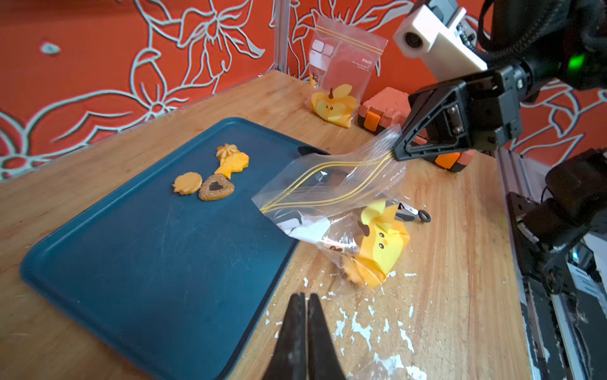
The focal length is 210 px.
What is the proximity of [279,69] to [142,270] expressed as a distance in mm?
750

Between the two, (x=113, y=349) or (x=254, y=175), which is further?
(x=254, y=175)

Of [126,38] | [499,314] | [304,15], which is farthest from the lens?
[304,15]

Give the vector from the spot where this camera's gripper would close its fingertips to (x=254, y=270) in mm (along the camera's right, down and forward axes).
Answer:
(-67, 53, 173)

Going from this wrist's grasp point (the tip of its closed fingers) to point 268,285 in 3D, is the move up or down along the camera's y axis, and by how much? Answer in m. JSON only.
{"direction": "down", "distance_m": 0.066}

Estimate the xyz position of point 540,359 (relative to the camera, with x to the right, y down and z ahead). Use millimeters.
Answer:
(277, 197, 253)

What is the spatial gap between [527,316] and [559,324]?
0.139 ft

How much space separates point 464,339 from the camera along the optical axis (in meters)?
0.254

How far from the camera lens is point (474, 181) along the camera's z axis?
467 millimetres

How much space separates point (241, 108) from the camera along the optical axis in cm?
54.0

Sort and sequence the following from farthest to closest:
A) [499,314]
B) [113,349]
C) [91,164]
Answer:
[91,164] → [499,314] → [113,349]

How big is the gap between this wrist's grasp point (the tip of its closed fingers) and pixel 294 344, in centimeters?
3.7

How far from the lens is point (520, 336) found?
26.5 cm

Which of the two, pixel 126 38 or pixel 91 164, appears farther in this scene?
pixel 126 38

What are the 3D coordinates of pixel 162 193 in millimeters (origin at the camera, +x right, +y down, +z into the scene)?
(-224, 14, 328)

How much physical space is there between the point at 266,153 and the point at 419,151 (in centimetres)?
28.9

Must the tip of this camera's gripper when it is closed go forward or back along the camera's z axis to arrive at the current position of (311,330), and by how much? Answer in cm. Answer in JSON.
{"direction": "back", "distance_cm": 2.9}

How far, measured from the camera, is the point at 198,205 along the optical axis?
1.054 feet

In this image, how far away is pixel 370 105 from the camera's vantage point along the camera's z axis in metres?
0.524

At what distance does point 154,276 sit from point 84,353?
7.5 centimetres

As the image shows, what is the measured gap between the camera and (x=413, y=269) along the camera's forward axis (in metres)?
0.306

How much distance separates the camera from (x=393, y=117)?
503mm

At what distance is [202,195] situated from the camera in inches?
12.66

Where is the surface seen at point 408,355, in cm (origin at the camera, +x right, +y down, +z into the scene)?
(11.2, 17.9, 23.5)

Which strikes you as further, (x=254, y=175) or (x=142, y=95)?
(x=142, y=95)

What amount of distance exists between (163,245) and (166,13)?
439 mm

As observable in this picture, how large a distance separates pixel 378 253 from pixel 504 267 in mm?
247
